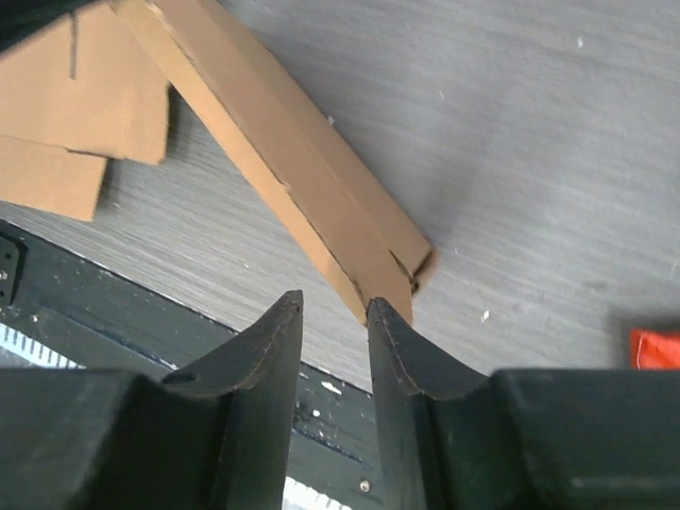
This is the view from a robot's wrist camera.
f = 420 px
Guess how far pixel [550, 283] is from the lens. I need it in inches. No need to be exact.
12
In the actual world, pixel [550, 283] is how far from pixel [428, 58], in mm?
179
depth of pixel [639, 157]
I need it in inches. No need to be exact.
11
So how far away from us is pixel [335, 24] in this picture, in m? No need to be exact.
0.30
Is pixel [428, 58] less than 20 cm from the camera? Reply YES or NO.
NO
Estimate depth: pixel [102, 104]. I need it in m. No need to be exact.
0.35
